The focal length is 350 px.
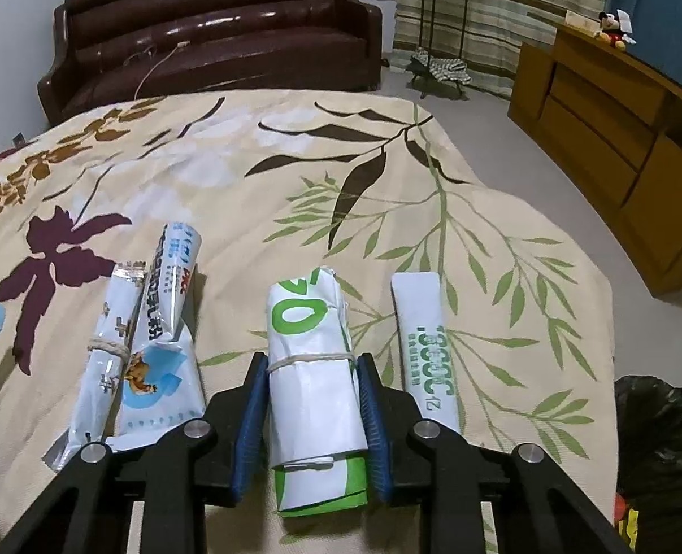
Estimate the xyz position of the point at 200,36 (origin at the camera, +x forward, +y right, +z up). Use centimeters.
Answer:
(158.6, -80.4, 144.1)

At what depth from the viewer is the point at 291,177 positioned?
0.720 feet

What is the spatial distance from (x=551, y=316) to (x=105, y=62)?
7.653 ft

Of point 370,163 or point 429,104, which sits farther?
point 429,104

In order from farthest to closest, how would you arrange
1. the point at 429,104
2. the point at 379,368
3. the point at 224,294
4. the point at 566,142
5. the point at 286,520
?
the point at 429,104 → the point at 566,142 → the point at 224,294 → the point at 379,368 → the point at 286,520

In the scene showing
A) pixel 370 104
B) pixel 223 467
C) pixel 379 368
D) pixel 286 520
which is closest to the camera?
pixel 223 467

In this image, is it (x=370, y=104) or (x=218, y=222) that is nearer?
(x=218, y=222)

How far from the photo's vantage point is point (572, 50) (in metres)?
1.040

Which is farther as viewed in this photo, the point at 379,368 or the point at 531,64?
the point at 531,64

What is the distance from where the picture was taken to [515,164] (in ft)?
4.623

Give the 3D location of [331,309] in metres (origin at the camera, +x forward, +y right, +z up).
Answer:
(0.117, -0.003, -0.011)

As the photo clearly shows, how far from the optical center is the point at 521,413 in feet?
0.400

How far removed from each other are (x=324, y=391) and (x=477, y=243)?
0.131m

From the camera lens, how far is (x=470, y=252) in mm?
180

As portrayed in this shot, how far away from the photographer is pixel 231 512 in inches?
3.91

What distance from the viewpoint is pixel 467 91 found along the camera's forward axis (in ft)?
6.616

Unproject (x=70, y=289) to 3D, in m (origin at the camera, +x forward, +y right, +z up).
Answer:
(0.155, -0.153, -0.007)

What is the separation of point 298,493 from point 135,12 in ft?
8.000

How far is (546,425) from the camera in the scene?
4.61 inches

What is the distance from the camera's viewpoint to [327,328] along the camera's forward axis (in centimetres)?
11.2

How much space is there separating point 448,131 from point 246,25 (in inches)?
53.44

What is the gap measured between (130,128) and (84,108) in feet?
4.964

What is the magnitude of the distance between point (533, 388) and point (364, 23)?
206.0 centimetres
